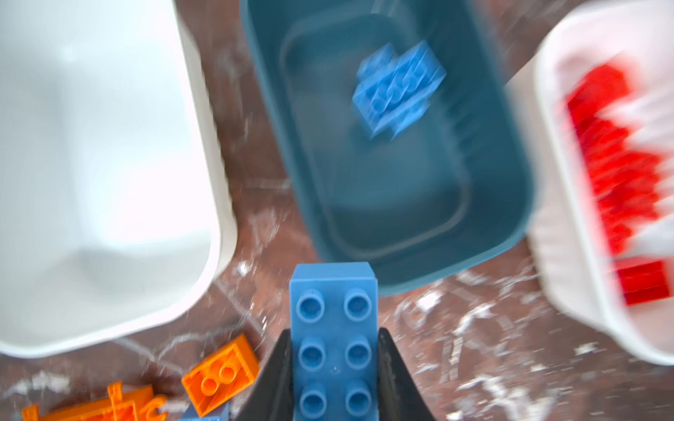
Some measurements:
[request] Suppose the small orange plastic brick located at x=225, y=373 got nudged directly away from the blue brick located at x=333, y=290. Would it move to the right or left in the image?
[reply] Left
[request] To move the white tub located at x=118, y=224 closer to the middle of the picture, which way would it have to go, right or left?
[reply] Right
[request] Which appears later when sweeping across the photo from left to right, the blue brick located at x=333, y=290 or the small orange plastic brick located at x=225, y=373?
[reply] The blue brick
[request] When the white tub located at x=118, y=224 is dragged toward the photo's centre, which side of it leads, right or left?
[reply] Right
[request] If the blue brick located at x=333, y=290 is ranked as less distant from the camera than the small orange plastic brick located at x=225, y=373, is that ranking correct or wrong?
[reply] Correct
